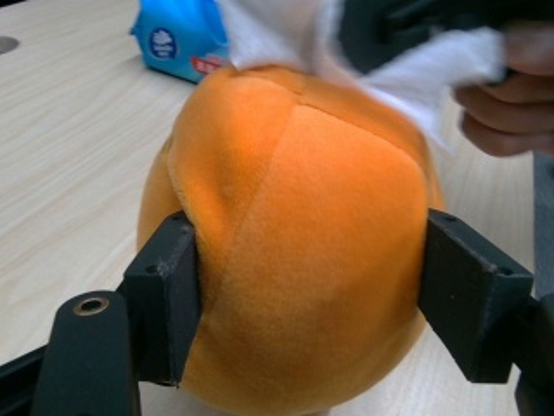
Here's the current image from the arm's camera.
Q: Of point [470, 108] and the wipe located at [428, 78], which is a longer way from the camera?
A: point [470, 108]
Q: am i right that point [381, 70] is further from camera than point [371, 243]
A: yep
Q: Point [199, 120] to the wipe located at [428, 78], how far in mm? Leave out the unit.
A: 66
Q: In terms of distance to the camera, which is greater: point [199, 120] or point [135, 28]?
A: point [135, 28]
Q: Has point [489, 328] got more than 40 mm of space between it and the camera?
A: yep
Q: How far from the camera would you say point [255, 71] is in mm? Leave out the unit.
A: 92
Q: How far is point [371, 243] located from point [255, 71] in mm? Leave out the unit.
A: 50
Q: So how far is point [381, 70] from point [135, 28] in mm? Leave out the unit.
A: 313
